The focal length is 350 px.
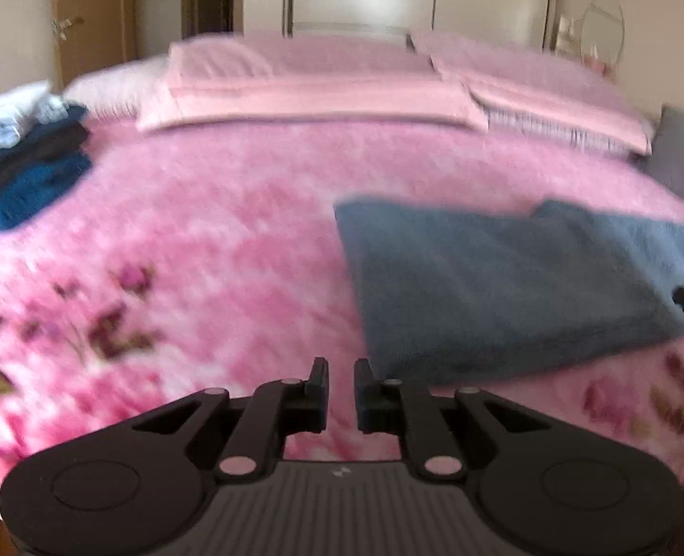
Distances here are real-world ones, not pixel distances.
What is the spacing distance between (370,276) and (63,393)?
238mm

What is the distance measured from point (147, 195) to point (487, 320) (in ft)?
1.381

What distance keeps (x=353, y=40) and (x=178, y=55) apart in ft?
1.456

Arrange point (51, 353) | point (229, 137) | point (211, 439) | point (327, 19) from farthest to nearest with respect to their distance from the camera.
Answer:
point (327, 19) → point (229, 137) → point (51, 353) → point (211, 439)

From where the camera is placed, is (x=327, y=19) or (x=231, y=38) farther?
(x=327, y=19)

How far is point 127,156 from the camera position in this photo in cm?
53.3

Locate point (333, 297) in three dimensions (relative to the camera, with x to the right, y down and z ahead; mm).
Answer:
(-7, 15, 269)

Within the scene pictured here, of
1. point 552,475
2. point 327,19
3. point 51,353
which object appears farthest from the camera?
point 327,19

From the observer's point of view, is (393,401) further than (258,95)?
No

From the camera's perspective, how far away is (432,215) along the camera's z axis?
1.094 feet

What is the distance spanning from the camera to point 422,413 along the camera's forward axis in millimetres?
81

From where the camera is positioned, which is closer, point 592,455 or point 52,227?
point 592,455

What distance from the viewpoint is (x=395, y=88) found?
66.9cm

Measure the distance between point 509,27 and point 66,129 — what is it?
98.79 inches

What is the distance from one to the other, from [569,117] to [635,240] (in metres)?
0.602

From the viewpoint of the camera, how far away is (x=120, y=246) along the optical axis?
305mm

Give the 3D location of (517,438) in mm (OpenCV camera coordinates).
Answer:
(38, 35, 63)

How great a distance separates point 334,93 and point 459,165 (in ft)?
1.001

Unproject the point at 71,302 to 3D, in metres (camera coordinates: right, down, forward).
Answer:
(-0.230, 0.020, 0.232)

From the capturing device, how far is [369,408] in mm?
96

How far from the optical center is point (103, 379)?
0.595ft

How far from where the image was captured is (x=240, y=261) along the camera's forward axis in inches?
11.74

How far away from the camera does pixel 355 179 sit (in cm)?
47.6
